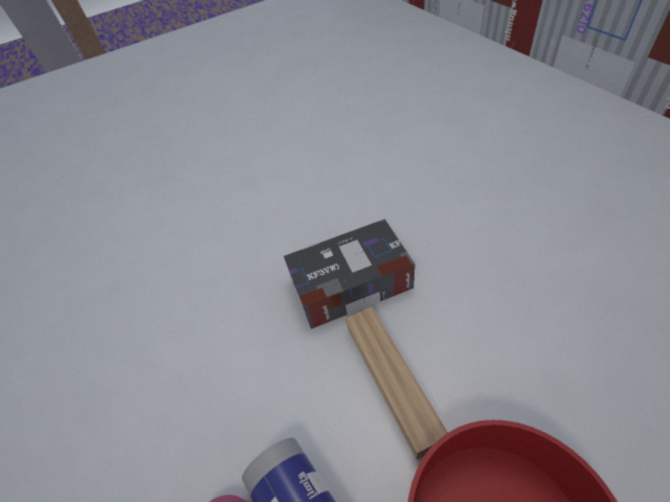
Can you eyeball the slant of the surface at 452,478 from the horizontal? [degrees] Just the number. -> 0
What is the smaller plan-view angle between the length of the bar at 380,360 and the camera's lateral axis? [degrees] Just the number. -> 66
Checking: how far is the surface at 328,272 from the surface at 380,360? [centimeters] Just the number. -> 10.4
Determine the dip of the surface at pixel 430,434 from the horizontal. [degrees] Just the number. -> 0
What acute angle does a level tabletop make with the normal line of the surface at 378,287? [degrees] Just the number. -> 0
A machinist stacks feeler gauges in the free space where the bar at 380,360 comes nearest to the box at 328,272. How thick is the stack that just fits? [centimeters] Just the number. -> 1.5
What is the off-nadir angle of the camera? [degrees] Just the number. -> 40
